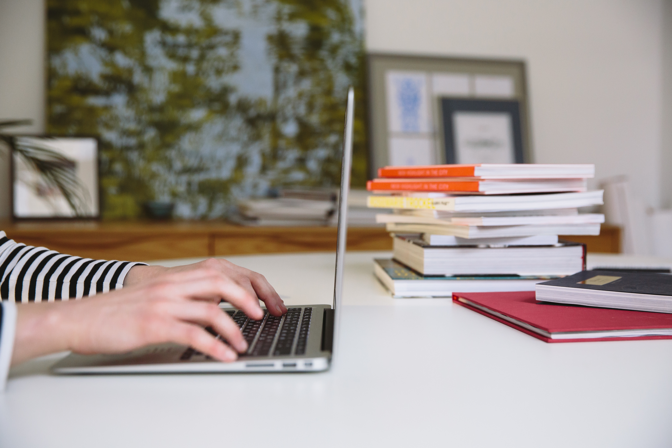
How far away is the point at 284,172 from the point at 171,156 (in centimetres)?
54

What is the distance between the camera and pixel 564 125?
2775 mm

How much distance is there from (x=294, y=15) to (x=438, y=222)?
195 cm

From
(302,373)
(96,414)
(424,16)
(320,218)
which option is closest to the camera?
(96,414)

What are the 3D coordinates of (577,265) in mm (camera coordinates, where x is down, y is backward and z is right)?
(74, -865, 428)

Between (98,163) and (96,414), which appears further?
(98,163)

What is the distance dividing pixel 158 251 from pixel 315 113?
3.50 ft

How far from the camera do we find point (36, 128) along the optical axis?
2.24 meters

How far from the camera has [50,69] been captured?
2209mm

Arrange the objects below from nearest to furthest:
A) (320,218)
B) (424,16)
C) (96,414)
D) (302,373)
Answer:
(96,414), (302,373), (320,218), (424,16)

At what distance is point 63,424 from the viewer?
37 centimetres

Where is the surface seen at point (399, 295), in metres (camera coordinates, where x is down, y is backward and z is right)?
(0.12, -0.83, 0.11)

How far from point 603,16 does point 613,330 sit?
2.87m

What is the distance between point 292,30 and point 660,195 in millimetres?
2332

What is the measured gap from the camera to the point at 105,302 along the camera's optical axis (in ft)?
1.52

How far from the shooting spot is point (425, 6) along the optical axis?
2.60 m

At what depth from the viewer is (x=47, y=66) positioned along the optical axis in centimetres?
221

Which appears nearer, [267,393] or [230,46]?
[267,393]

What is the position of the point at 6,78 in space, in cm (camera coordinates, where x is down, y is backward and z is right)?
(-66, -221, -149)

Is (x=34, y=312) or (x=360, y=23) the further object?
(x=360, y=23)

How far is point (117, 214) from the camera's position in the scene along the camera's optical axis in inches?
89.7

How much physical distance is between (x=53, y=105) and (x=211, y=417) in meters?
2.28

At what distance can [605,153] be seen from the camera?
9.34 ft
